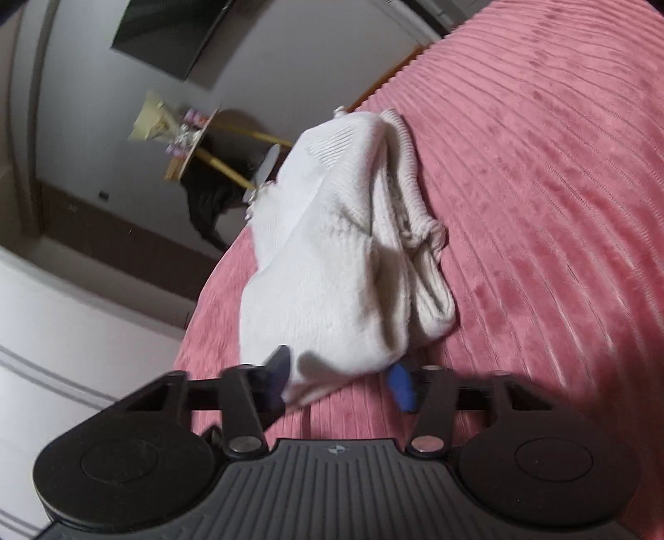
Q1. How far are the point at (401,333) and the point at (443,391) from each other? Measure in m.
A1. It comes to 0.063 m.

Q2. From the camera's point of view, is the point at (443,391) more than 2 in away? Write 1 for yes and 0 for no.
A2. 1

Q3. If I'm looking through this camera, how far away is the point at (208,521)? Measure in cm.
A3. I'd say 3.5 cm.

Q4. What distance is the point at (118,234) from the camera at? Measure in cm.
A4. Estimated at 226.9 cm.

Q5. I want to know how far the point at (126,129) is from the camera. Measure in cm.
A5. 148.0 cm.

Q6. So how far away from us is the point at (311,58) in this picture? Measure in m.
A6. It's about 1.292 m away.

